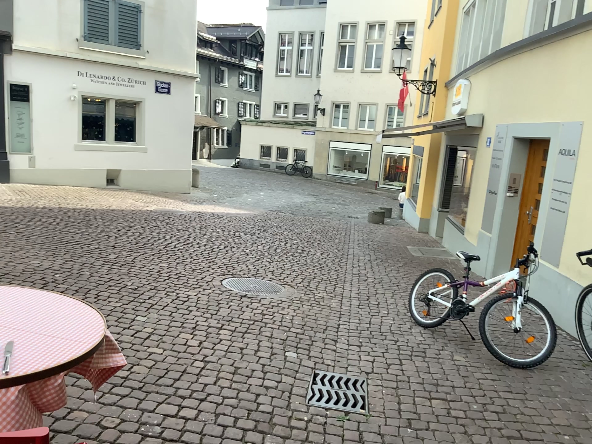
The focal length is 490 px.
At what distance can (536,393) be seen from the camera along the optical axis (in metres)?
3.42

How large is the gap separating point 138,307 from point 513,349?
3.20 meters

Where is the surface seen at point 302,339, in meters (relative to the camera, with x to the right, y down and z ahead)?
(0.10, 0.98, 4.10)

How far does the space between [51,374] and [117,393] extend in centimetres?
151

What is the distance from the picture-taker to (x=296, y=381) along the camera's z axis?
3.30 metres

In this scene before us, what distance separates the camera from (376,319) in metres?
4.88

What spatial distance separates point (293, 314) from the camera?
470 centimetres

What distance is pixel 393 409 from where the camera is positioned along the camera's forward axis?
9.98 feet

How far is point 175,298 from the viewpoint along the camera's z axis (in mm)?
4645

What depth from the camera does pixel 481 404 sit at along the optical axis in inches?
125

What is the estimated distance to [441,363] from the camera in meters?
3.87

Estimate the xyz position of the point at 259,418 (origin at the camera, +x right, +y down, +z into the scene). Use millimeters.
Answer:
(-178, 1087, 2730)

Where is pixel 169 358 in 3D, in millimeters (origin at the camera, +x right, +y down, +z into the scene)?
(-832, 926, 3350)

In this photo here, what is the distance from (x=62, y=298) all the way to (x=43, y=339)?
0.33 meters

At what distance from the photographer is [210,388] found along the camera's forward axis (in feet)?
9.86
